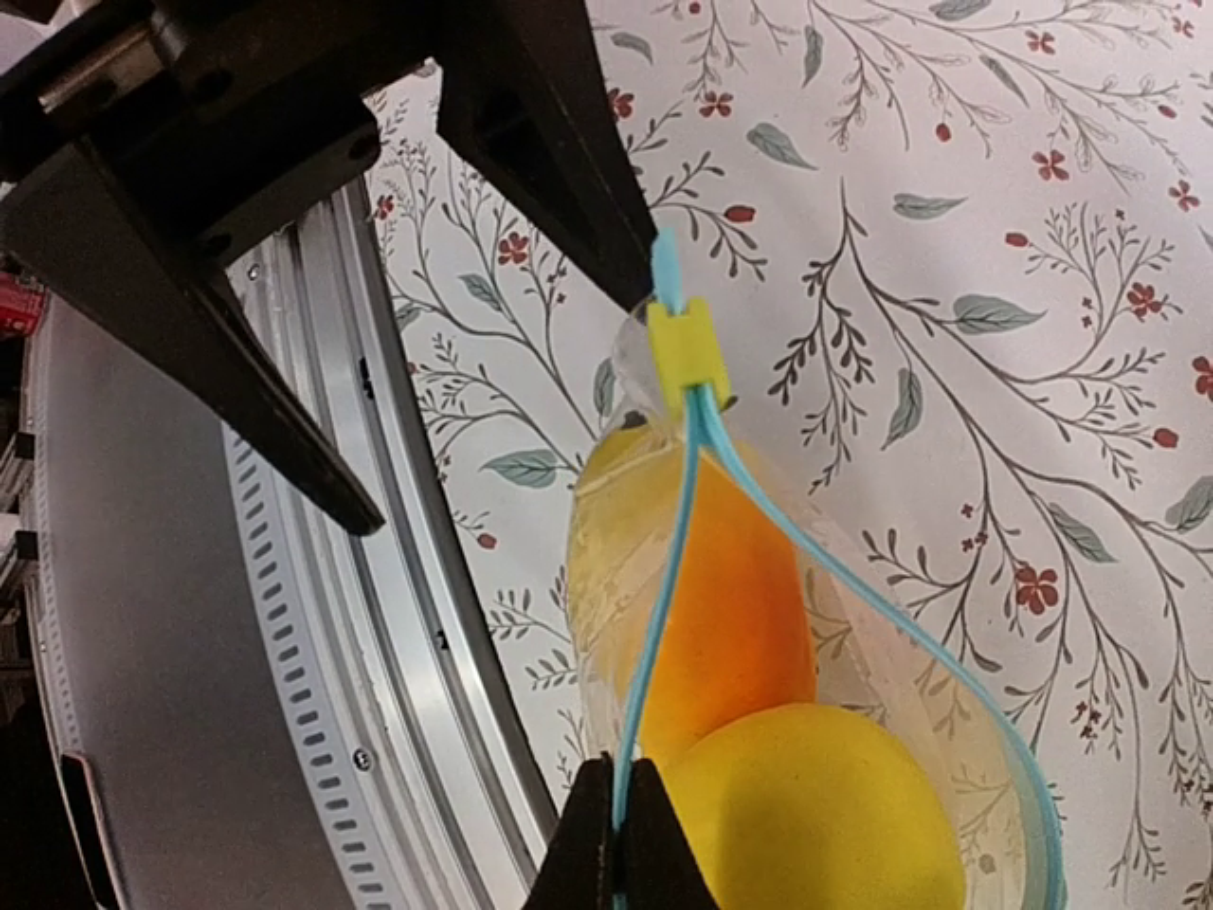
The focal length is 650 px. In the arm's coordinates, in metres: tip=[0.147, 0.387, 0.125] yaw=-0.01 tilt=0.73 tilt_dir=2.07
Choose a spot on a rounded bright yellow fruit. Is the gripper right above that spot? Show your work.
Rounded bright yellow fruit: at (806, 806)
Going straight down, the gripper lands at: (706, 714)
Gap right in the picture ~ 0.027 m
Gap up in the picture ~ -0.012 m
Picture right, in the arm's axes = (cos(yaw), sin(yaw)) = (cos(-0.01), sin(-0.01)) = (1.000, -0.010)
Picture up, in the arm's axes = (-sin(yaw), cos(yaw)) = (0.010, 1.000)
Move = gap right * picture right + gap up * picture up = 0.027 * (1.000, -0.010) + (-0.012) * (0.010, 1.000) = (0.027, -0.012) m
Target = tip + move = (0.147, 0.387) + (0.027, -0.012) = (0.174, 0.375) m
Distance to move = sqrt(0.027**2 + (-0.012)**2) = 0.030 m
Lined up (within 0.02 m)? 0.030 >= 0.02, so no
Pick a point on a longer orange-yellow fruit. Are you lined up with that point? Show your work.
Longer orange-yellow fruit: at (734, 658)
Going straight down, the gripper lands at: (706, 714)
Gap right in the picture ~ 0.006 m
Gap up in the picture ~ 0.013 m
Picture right, in the arm's axes = (cos(yaw), sin(yaw)) = (cos(-0.01), sin(-0.01)) = (1.000, -0.010)
Picture up, in the arm's axes = (-sin(yaw), cos(yaw)) = (0.010, 1.000)
Move = gap right * picture right + gap up * picture up = 0.006 * (1.000, -0.010) + 0.013 * (0.010, 1.000) = (0.006, 0.013) m
Target = tip + move = (0.147, 0.387) + (0.006, 0.013) = (0.153, 0.400) m
Distance to move = sqrt(0.006**2 + 0.013**2) = 0.014 m
Lined up (within 0.02 m)? 0.014 < 0.02, so yes
